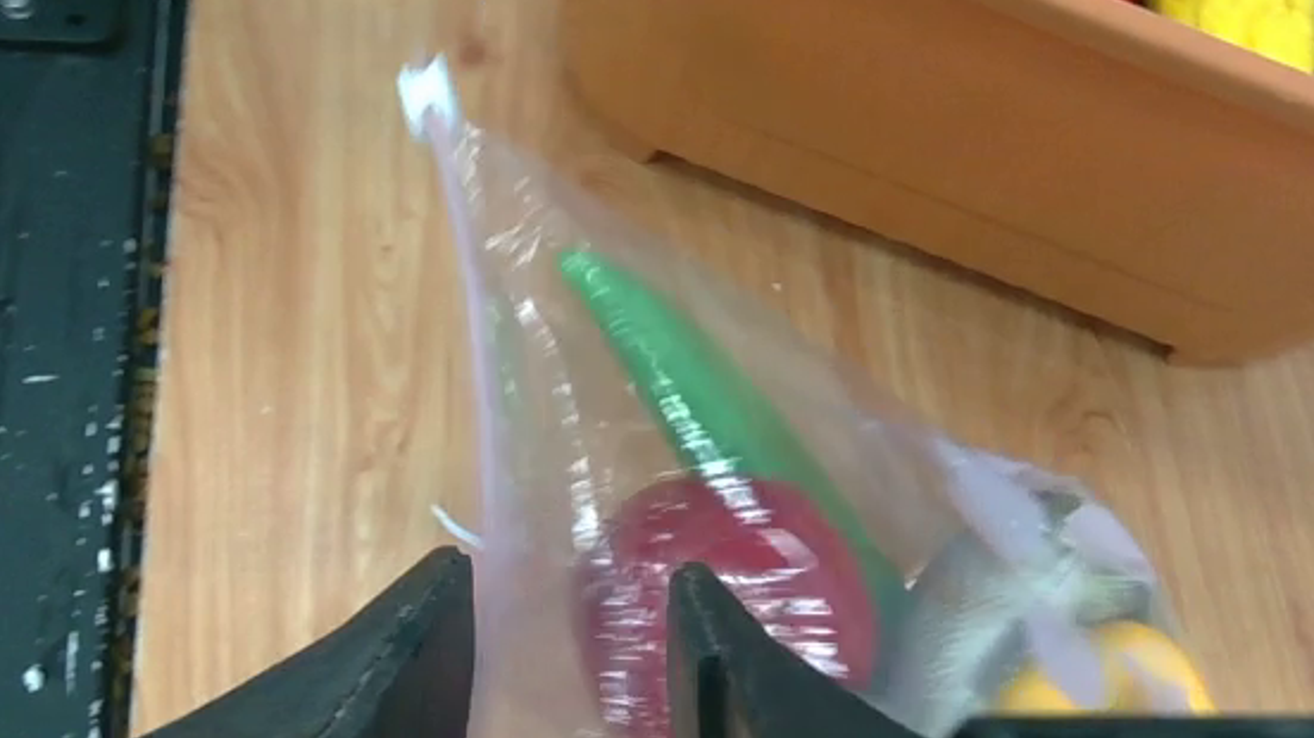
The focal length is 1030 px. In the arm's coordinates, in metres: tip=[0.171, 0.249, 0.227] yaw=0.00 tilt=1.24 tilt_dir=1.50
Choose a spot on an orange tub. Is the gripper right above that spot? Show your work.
Orange tub: at (810, 44)
Where the gripper would land: (479, 724)
Gap right in the picture ≈ 0.087 m
Gap up in the picture ≈ 0.193 m
Picture right, in the arm's axes = (cos(yaw), sin(yaw)) = (cos(0.00), sin(0.00)) = (1.000, 0.000)
Picture up, in the arm's axes = (-sin(yaw), cos(yaw)) = (0.000, 1.000)
Move = gap right × picture right + gap up × picture up = 0.087 × (1.000, 0.000) + 0.193 × (0.000, 1.000) = (0.087, 0.193) m
Goal = tip + move = (0.171, 0.249) + (0.087, 0.193) = (0.258, 0.442) m
Length of the move = √(0.087² + 0.193²) = 0.212 m
Lined up (within 0.02 m)? 0.212 ≥ 0.02, so no
